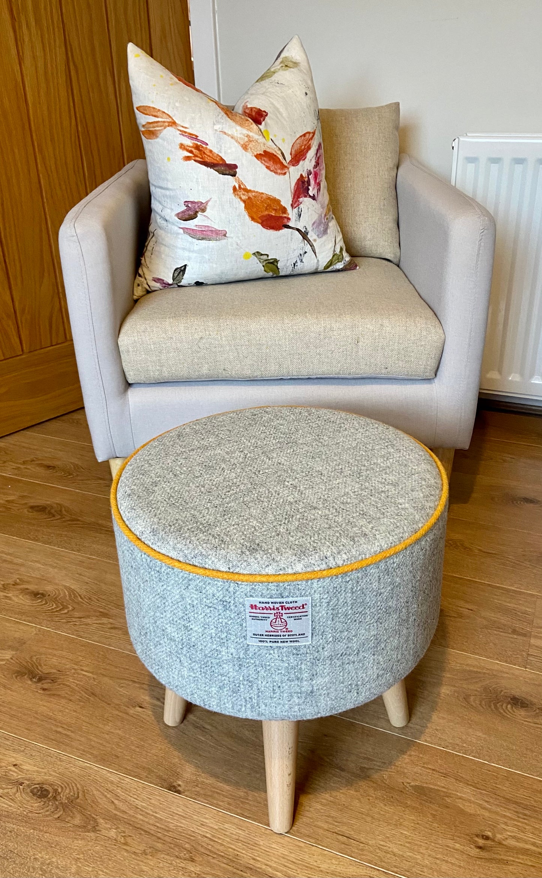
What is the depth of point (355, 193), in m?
1.72
